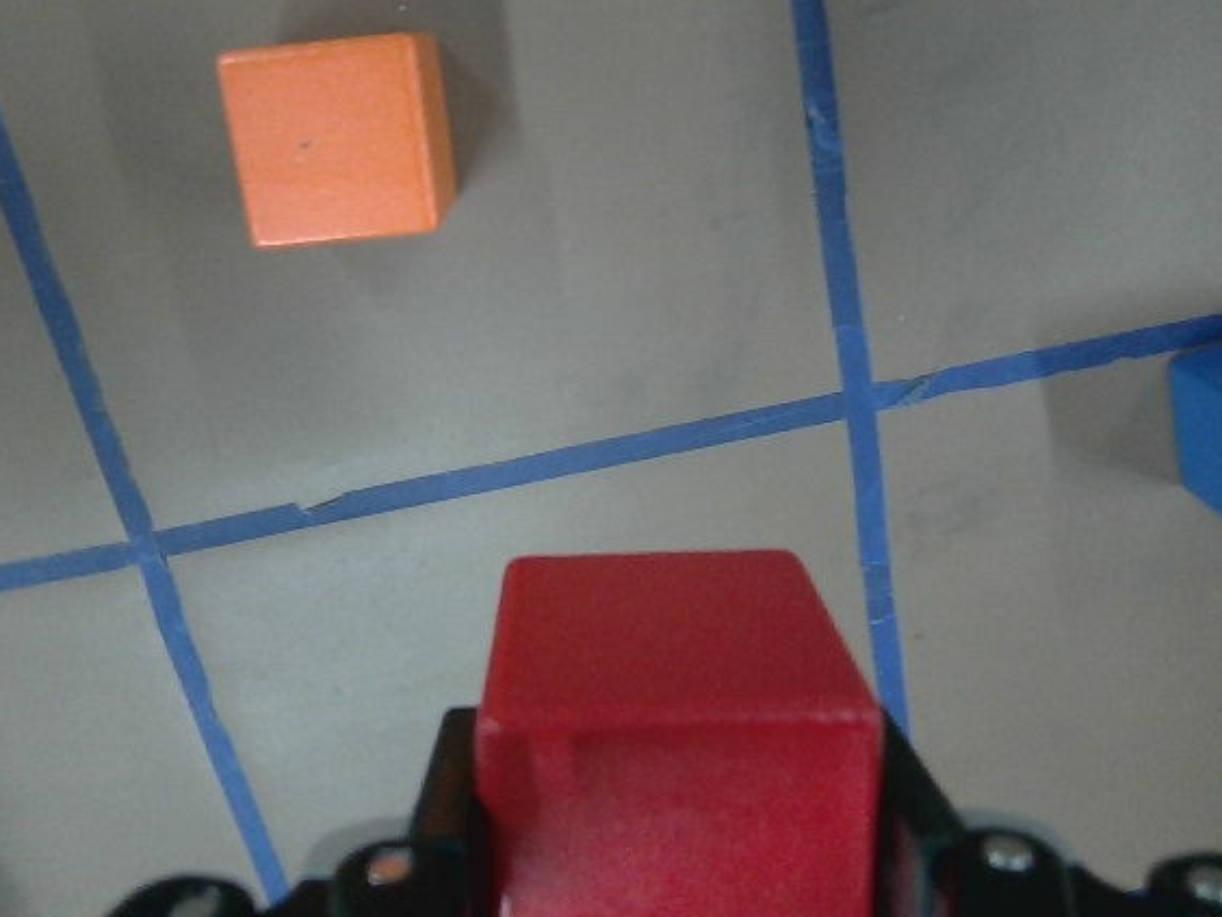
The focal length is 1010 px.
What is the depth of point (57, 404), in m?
0.325
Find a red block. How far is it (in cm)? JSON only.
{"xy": [679, 748], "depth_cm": 12.0}
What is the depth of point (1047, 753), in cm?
38.3
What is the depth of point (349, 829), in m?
0.387
